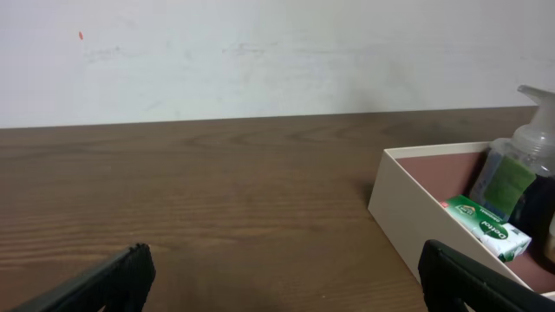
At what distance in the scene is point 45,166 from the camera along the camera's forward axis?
1.380 feet

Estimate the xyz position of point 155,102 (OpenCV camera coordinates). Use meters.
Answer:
(-0.240, -0.103, 0.542)

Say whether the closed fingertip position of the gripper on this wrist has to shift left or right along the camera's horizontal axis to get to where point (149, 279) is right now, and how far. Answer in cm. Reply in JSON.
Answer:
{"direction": "left", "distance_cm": 4.3}

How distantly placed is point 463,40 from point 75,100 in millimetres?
788

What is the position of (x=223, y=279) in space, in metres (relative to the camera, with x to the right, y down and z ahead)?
(-0.056, 0.122, 0.277)

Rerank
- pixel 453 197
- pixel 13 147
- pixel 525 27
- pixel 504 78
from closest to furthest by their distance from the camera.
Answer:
pixel 453 197 < pixel 13 147 < pixel 525 27 < pixel 504 78

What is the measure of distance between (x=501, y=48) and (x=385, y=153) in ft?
1.79

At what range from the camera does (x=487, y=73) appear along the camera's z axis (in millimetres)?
654

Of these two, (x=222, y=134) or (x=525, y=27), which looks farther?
(x=525, y=27)

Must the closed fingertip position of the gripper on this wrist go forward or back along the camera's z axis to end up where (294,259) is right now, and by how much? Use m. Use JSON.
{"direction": "forward", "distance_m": 0.206}

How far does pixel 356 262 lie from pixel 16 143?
57.1 cm

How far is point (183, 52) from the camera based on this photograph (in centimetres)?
50.5

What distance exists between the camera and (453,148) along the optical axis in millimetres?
354

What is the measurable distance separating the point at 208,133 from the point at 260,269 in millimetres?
312

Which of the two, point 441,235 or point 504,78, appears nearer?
point 441,235

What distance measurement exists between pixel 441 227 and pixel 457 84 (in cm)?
54.7

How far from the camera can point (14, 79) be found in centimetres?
47.6

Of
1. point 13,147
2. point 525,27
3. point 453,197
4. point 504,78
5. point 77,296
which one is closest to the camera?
point 77,296

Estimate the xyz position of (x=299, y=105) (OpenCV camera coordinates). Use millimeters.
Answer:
(42, -109, 604)

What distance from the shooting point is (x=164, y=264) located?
0.947ft

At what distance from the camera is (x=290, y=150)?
0.50m

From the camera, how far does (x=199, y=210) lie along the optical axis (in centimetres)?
35.9

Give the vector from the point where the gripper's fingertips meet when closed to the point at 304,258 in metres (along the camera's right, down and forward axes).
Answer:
(0.028, 0.077, 0.208)

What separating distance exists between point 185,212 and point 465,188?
0.38 meters

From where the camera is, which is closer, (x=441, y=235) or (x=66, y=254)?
(x=441, y=235)

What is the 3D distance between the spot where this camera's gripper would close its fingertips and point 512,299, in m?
0.06

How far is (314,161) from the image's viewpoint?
470 mm
